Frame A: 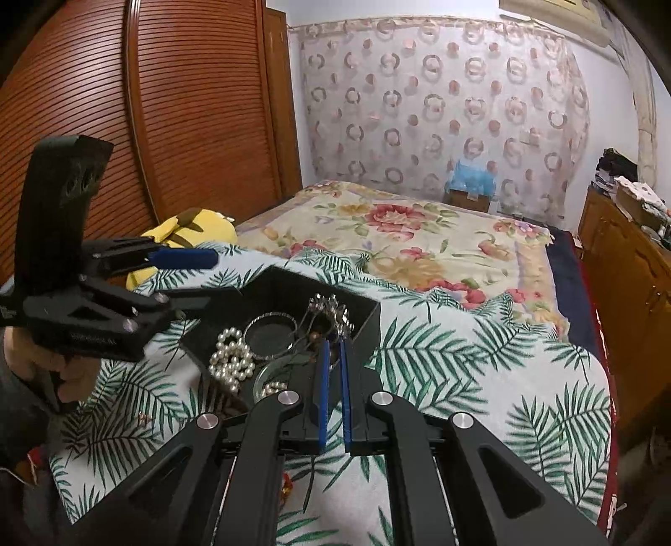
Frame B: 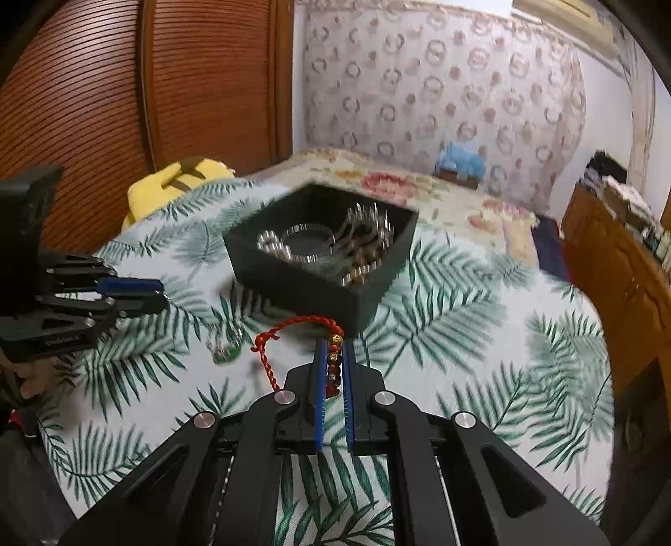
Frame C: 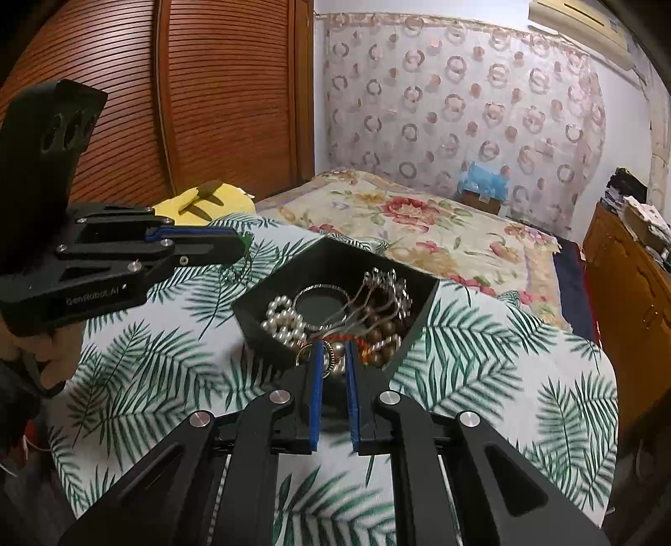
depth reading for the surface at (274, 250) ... 35.5 cm
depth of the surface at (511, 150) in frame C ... 137.1 cm
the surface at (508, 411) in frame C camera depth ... 16.5 cm
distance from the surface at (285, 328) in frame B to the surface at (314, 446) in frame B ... 14.0 cm
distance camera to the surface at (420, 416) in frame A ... 6.9 cm
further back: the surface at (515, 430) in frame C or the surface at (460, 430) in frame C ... the surface at (515, 430) in frame C
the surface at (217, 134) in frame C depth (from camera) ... 82.8 cm
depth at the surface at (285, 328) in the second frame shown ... 20.1 cm
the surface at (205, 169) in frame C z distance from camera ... 85.3 cm
